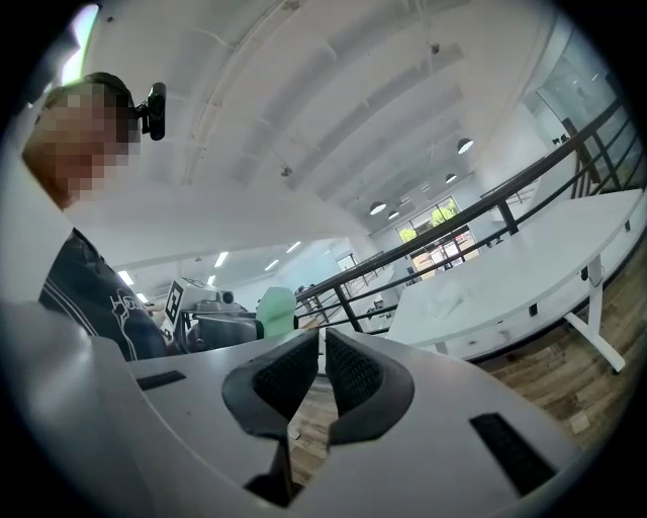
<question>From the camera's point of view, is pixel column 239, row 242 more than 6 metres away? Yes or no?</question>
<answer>no</answer>
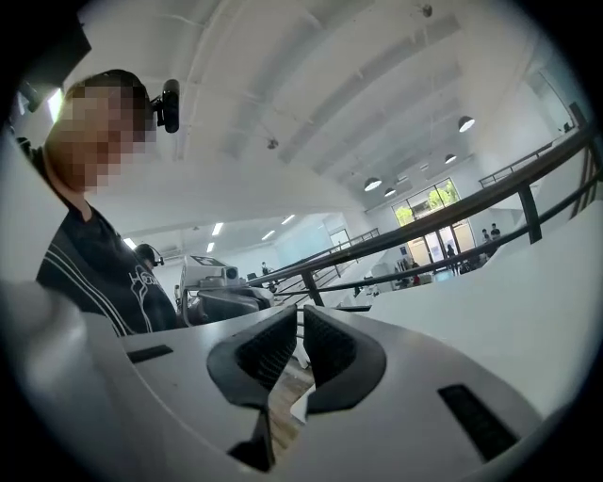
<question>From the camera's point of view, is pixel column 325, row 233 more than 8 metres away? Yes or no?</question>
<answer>no</answer>
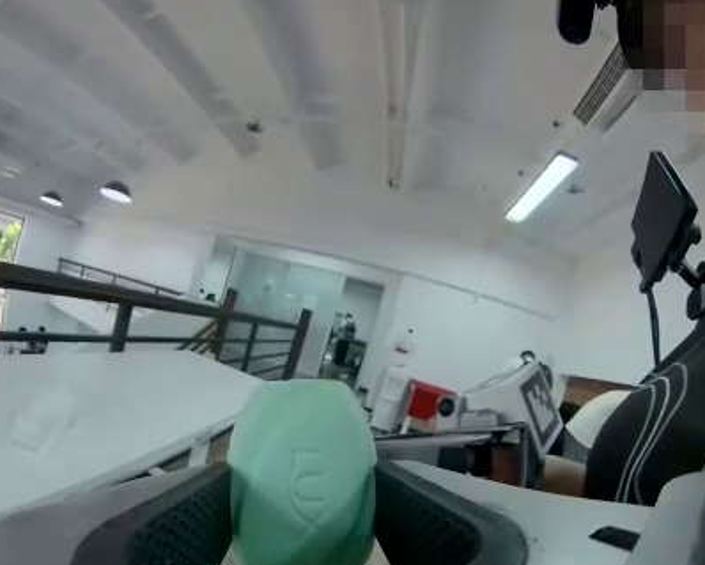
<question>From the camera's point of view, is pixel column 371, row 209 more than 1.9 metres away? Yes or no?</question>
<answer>yes</answer>
